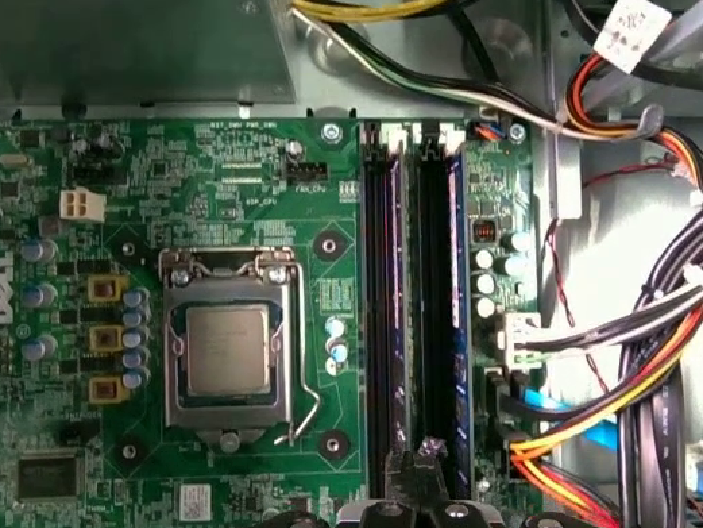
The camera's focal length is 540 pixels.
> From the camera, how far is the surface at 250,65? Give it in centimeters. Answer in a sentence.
The photo places the surface at 250,65 at a depth of 18.0 centimetres.
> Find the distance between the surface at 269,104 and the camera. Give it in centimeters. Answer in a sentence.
From where the picture was taken, the surface at 269,104 is about 21.6 centimetres away.
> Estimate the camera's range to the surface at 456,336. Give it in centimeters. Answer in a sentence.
The surface at 456,336 is at a depth of 18.8 centimetres.
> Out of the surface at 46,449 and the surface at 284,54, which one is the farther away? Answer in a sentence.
Between the surface at 284,54 and the surface at 46,449, the one that lies farther from the camera is the surface at 46,449.
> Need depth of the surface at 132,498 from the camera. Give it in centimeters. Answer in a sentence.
Seen from the camera, the surface at 132,498 lies at a depth of 20.1 centimetres.
